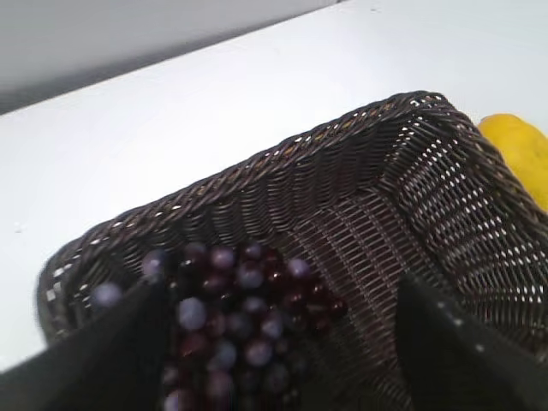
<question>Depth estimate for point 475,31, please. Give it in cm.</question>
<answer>About 48.1 centimetres.</answer>
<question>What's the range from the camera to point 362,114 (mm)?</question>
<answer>About 293 millimetres.</answer>
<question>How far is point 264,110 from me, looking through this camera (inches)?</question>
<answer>About 15.7 inches.</answer>
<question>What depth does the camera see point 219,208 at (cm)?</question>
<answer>About 26.6 centimetres.</answer>
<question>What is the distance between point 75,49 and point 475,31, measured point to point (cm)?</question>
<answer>About 42.0 centimetres.</answer>
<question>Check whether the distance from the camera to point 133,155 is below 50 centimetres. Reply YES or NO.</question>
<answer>YES.</answer>
